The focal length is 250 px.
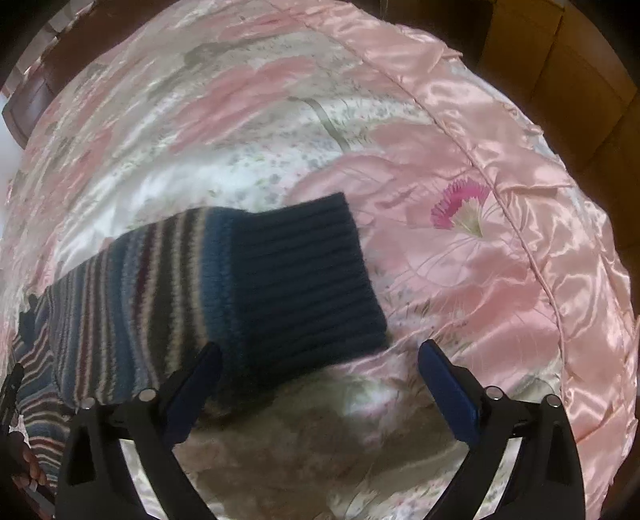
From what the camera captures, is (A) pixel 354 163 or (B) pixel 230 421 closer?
(B) pixel 230 421

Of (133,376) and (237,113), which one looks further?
(237,113)

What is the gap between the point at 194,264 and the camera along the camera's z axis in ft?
0.448

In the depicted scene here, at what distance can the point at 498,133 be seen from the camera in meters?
0.127

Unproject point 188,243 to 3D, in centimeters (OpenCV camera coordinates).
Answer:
(-8.4, -1.8, 14.1)

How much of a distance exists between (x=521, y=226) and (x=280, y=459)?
0.195m

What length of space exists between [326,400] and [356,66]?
0.277 meters

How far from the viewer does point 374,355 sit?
113 millimetres

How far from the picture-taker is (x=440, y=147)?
13.5 cm

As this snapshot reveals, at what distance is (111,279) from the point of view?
0.149 meters

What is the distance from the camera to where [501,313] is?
106 mm

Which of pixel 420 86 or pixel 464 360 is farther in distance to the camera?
pixel 420 86

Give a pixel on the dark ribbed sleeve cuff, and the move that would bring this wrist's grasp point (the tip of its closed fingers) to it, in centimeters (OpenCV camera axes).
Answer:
(307, 279), offset (-0.7, -3.3, -0.3)

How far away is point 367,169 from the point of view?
137 millimetres

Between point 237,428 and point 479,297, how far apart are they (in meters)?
0.150

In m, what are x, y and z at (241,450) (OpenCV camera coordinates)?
(-0.044, 0.100, 0.105)

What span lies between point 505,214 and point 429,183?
54 mm

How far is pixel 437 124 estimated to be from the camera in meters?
0.141
